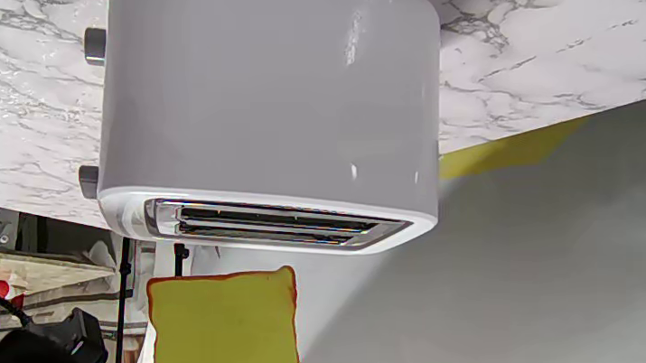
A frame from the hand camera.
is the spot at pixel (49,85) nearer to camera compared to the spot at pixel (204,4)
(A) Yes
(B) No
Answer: B
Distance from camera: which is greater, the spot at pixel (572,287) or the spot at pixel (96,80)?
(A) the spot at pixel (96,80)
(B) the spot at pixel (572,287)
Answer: B
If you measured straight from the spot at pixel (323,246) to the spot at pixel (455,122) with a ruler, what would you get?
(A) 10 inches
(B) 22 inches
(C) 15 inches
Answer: A
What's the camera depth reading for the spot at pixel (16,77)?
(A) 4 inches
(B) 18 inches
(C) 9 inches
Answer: B
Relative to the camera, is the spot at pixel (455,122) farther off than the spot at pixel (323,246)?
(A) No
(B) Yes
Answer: B
